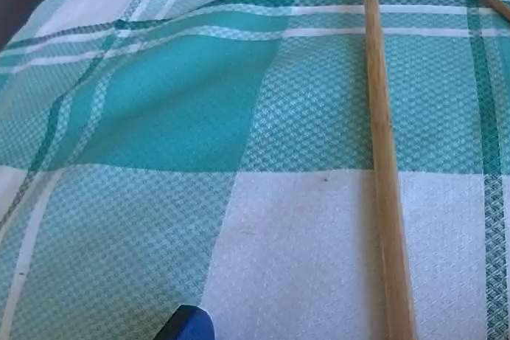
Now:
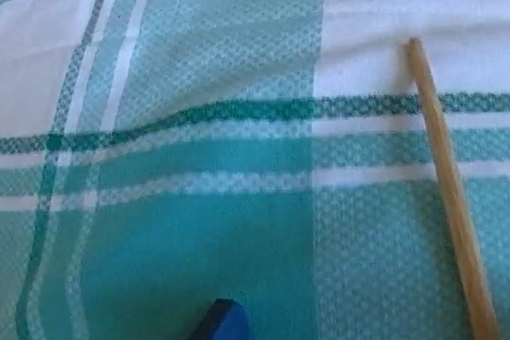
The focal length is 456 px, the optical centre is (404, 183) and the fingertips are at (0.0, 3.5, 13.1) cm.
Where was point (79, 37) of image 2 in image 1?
out of view
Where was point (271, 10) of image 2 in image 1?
out of view
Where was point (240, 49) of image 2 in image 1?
out of view
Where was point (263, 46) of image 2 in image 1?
out of view
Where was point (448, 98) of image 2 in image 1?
out of view
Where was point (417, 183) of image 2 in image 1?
[353, 35]
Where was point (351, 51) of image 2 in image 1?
out of view
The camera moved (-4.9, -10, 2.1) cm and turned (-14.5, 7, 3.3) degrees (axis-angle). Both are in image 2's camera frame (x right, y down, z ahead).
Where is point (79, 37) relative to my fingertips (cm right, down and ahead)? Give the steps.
Same point in image 1: out of view, so can't triangulate
Estimated depth ≈ 14.0 cm
Right of the camera ≈ -12.8 cm
Down from the camera ≈ -5.8 cm
Offset = (right, down, depth) - fingertips = (-12.8, -5.8, 14.0) - (0.0, 3.5, 13.1) = (-12.8, -9.3, 0.9) cm
Would closing now pinch that exact spot? no
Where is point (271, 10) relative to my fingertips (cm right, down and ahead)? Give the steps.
Same point in image 1: out of view, so can't triangulate
Estimated depth ≈ 14.9 cm
Right of the camera ≈ -4.7 cm
Down from the camera ≈ -6.1 cm
Offset = (right, down, depth) - fingertips = (-4.7, -6.1, 14.9) - (0.0, 3.5, 13.1) = (-4.7, -9.6, 1.8) cm
Would closing now pinch that exact spot? no
